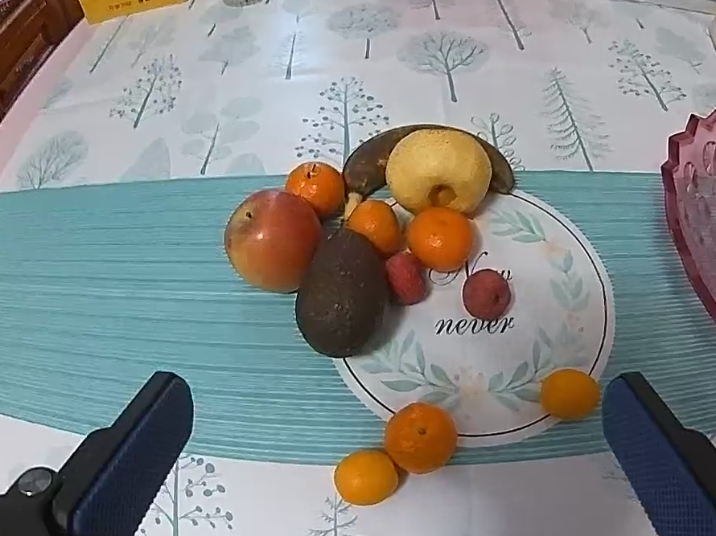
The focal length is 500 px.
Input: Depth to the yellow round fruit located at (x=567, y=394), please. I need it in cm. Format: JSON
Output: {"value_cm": 26.4}
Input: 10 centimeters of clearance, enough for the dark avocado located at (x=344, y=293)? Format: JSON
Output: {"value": true}
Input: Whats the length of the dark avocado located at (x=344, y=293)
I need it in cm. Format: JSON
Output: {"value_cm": 7.4}
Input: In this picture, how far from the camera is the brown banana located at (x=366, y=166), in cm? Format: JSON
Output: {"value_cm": 36.9}
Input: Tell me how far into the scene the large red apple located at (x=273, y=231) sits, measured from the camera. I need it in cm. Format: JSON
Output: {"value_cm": 30.3}
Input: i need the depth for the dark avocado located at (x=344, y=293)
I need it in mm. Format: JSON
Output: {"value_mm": 280}
